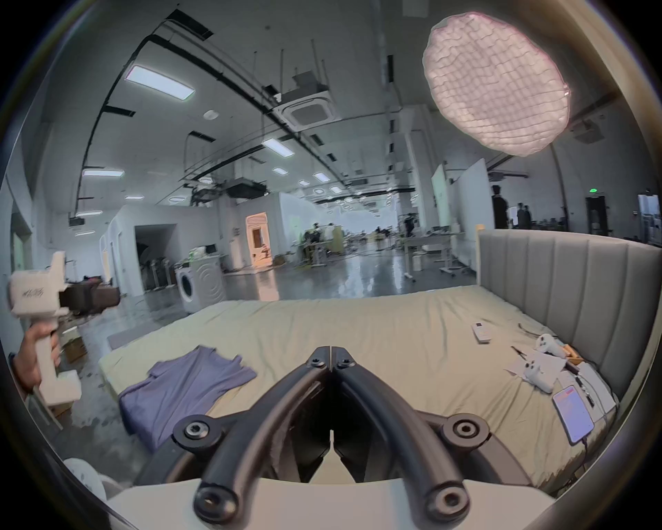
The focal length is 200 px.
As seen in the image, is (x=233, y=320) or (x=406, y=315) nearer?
(x=406, y=315)

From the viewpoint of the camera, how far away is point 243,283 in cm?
502.0

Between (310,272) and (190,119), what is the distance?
6149mm

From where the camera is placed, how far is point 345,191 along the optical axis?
25.293ft

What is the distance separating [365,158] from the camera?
7.303m

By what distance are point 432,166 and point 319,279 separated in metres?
4.944

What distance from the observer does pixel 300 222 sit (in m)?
7.923

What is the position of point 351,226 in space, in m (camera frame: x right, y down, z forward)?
(0.801, -1.519, 7.578)

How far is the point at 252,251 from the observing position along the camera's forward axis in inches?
305.26

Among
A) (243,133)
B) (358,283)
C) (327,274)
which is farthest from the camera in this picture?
(243,133)

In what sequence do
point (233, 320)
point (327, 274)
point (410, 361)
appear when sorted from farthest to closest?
point (327, 274) → point (233, 320) → point (410, 361)

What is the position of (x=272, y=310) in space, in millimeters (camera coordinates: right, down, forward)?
(-356, 277, 1137)

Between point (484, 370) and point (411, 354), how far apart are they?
0.241 m

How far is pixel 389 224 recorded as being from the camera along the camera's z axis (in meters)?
7.249

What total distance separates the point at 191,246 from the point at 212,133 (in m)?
4.284

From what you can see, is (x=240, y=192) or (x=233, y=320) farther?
(x=240, y=192)

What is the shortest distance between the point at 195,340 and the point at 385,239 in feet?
23.534

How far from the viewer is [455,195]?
11.006 ft

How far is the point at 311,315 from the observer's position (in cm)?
101.0

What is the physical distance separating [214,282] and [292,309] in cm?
224.6

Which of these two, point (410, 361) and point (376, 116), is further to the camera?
point (376, 116)

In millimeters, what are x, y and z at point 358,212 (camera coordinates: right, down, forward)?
(1073, -2061, 7481)

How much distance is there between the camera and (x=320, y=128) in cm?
614.9
